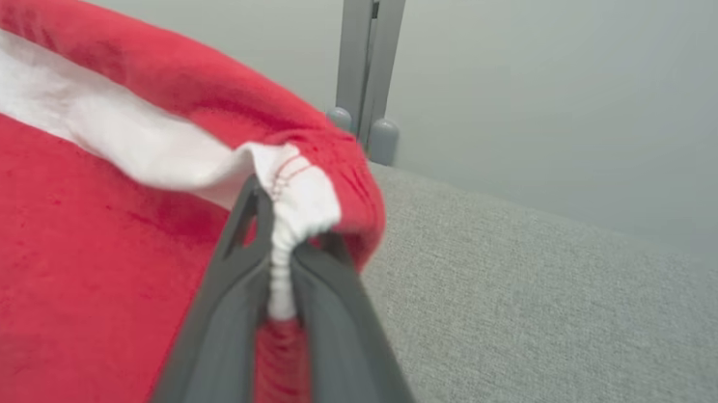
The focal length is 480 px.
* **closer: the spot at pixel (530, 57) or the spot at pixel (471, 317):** the spot at pixel (471, 317)
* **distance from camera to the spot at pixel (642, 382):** 30.0cm
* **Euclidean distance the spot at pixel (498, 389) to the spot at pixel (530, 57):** 43.2cm
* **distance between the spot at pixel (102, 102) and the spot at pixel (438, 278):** 24.6cm
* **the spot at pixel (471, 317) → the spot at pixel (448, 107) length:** 40.7cm
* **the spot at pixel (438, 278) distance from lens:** 32.9cm
